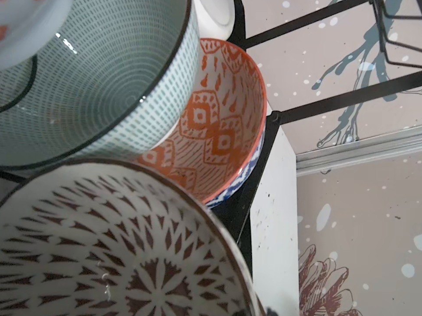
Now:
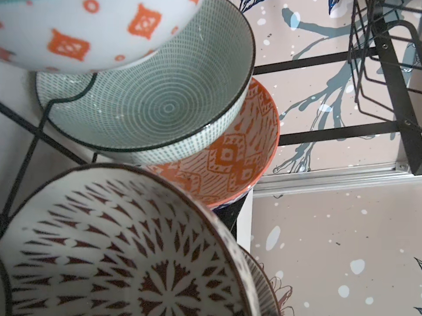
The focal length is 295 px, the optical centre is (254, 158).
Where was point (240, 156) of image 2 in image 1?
[237, 141]
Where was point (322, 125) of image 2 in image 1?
[365, 86]
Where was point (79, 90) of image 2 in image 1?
[14, 96]
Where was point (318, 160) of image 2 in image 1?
[366, 126]
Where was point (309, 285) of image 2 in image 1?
[367, 265]
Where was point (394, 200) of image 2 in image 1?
out of view
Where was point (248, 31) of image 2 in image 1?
out of view
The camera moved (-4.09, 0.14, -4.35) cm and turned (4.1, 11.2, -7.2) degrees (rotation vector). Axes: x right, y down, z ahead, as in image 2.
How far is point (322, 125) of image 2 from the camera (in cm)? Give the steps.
Same point in image 1: (365, 86)
Lens distortion: small, but non-square pixels can throw off triangulation
Estimated depth ≈ 70.0 cm
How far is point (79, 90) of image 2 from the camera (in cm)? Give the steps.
Same point in image 1: (14, 96)
Lens distortion: small, but non-square pixels can throw off triangulation
Estimated depth ≈ 16.1 cm
